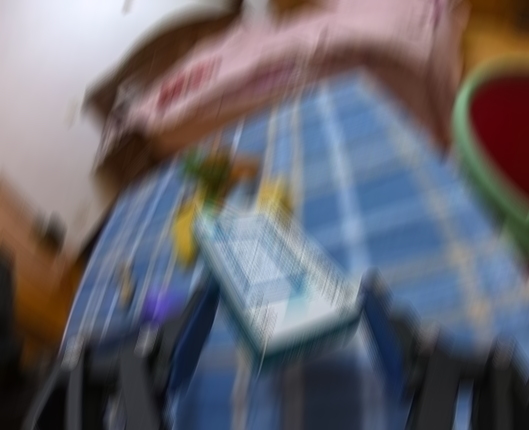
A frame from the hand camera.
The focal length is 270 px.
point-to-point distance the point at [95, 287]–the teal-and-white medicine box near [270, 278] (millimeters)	387
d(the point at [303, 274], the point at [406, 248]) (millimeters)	92
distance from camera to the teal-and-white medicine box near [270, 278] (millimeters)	108
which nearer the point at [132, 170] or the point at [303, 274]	point at [303, 274]
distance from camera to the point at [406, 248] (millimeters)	164
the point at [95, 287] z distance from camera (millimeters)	367
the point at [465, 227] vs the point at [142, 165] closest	point at [465, 227]
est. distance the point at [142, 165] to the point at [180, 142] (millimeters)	433
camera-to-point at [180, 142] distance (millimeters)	1641
